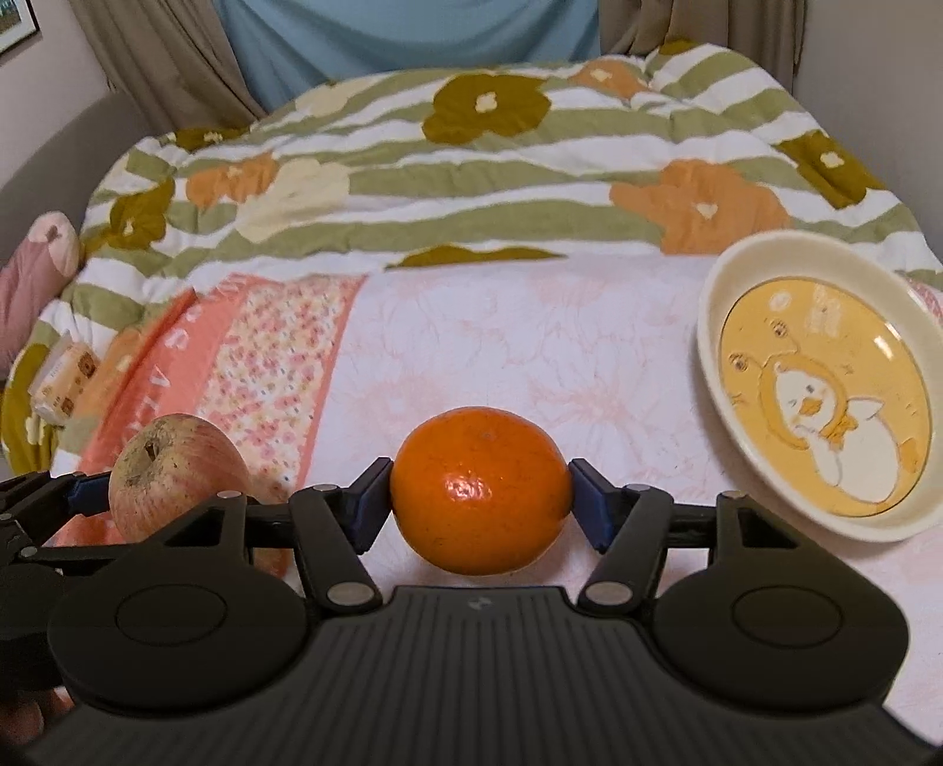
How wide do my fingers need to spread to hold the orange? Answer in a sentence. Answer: From the image, the width of the orange is estimated at 0.052 meters.
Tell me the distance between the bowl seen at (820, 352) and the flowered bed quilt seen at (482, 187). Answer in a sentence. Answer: The flowered bed quilt seen at (482, 187) lies at a distance from the bowl seen at (820, 352) of about 0.552 meters.
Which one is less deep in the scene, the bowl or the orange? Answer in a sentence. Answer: Between the bowl and the orange, the one that comes first in depth is the orange.
